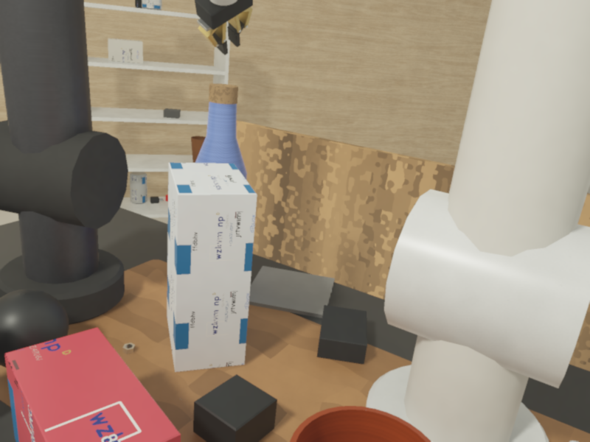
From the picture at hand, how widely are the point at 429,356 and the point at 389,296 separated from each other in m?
0.055

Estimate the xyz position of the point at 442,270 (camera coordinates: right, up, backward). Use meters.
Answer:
(0.089, -0.030, -0.306)

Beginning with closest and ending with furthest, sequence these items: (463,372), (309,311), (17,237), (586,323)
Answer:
(463,372) < (309,311) < (17,237) < (586,323)

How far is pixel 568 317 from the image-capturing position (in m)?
0.274

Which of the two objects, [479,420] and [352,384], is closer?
[479,420]

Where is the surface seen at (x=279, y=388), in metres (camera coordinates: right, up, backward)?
(-0.013, -0.146, -0.441)

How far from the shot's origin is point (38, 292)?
1.408ft

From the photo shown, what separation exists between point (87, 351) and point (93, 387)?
0.132 ft

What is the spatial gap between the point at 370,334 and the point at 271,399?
7.19 inches

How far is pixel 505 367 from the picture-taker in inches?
12.43

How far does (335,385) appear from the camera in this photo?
0.452 meters

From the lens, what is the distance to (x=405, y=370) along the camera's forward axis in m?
0.424

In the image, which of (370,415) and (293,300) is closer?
(370,415)

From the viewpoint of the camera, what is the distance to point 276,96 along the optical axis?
2704 mm

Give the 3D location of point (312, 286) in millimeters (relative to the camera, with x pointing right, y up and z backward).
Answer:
(21, -80, -615)

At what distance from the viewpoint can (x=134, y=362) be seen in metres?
0.455

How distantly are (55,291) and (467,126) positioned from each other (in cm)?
40.1

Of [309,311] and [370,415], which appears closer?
[370,415]

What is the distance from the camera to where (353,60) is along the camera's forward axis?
109.28 inches

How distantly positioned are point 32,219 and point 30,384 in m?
0.214

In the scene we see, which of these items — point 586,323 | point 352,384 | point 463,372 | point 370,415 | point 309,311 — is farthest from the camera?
point 586,323

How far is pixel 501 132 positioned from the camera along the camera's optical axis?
0.927 feet

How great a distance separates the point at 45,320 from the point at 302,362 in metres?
0.226
